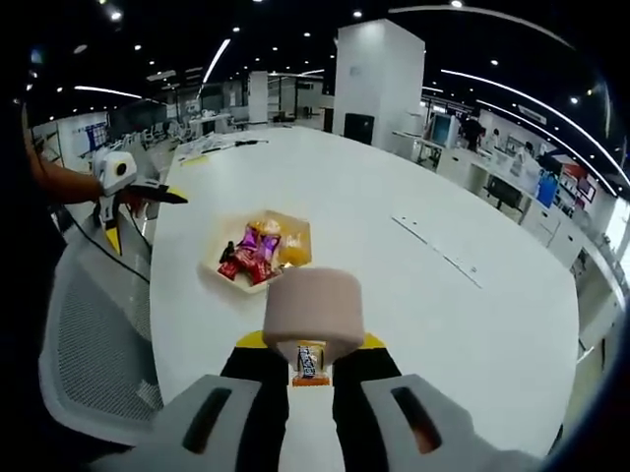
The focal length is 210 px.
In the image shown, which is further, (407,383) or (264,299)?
(264,299)

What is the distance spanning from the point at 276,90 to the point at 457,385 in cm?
703.6

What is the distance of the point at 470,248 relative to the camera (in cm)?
43.1

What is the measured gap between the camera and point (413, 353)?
0.24m

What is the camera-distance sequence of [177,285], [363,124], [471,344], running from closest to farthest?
[471,344] < [177,285] < [363,124]

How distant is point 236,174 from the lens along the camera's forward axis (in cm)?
72.4

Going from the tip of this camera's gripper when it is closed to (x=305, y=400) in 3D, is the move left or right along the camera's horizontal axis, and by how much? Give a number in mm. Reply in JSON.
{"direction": "left", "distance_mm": 19}

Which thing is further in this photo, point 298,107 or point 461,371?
point 298,107

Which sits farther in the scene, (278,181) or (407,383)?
(278,181)

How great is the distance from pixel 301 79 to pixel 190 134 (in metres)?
3.69

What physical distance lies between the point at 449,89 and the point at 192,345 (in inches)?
289.26

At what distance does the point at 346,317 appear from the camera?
61mm

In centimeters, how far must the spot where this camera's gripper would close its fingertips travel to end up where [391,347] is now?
18.3

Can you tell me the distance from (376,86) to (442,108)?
422.9 centimetres

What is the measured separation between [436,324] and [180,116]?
7.37 meters

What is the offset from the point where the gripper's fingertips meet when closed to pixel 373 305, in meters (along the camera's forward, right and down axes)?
(0.179, 0.085, 0.050)

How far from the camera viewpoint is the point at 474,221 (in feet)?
1.79

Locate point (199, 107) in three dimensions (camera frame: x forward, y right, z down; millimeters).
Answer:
(4854, -3540, -4105)

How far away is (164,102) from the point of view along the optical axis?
421.8 centimetres

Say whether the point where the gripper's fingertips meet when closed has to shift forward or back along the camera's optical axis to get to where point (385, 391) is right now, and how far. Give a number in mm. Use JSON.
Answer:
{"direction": "back", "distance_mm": 74}

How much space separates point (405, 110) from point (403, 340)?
134.35 inches

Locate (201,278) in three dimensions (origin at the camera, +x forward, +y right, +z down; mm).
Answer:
(328, -198, 72)

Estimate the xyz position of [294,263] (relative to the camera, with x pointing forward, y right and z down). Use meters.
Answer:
(0.360, -0.031, 0.043)

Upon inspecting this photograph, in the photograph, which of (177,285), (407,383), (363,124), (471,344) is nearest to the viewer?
(407,383)

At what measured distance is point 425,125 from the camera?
208.4 cm

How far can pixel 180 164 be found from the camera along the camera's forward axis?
88.4 centimetres

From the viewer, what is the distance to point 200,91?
4.55 metres
